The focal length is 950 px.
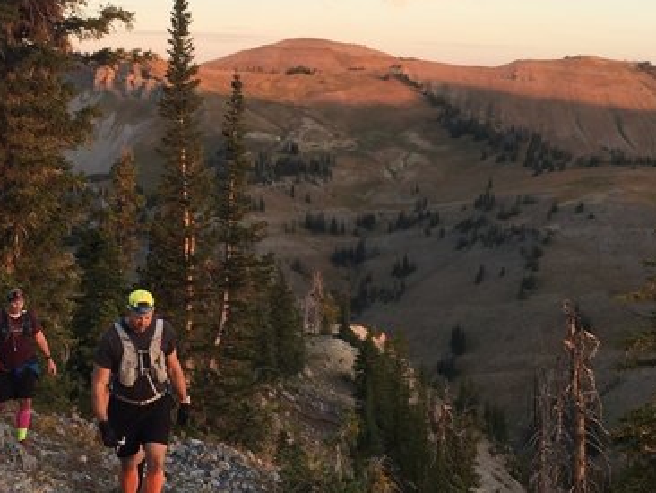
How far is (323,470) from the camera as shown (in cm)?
1633

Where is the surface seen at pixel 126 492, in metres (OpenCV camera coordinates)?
(-2.81, 3.41, 13.35)

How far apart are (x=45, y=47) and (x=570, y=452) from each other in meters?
21.6

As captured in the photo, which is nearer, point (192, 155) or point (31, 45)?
point (31, 45)

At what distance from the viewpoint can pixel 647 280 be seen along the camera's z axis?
90.2ft

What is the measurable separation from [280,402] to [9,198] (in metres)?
46.7

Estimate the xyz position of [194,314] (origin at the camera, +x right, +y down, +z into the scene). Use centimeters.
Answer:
(-583, 296, 4161)

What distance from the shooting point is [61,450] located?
16.5 meters

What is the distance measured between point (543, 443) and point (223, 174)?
19.7 m

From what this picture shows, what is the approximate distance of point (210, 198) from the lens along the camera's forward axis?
41.9m

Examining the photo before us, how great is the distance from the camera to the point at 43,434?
1724 cm

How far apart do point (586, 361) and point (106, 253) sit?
81.8 feet

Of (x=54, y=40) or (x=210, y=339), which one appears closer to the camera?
(x=54, y=40)

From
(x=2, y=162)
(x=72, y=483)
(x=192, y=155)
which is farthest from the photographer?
(x=192, y=155)

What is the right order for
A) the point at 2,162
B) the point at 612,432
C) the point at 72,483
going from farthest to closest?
the point at 2,162
the point at 612,432
the point at 72,483

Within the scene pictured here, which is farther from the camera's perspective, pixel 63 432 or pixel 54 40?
pixel 54 40

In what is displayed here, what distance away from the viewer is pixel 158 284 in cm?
4169

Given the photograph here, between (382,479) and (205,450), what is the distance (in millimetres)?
4677

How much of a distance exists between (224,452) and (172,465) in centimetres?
210

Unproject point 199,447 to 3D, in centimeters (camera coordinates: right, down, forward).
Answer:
(-248, 388, 1854)

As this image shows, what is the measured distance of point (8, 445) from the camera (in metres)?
15.8

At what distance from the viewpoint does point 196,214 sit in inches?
1643

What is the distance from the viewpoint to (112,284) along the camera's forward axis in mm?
44489
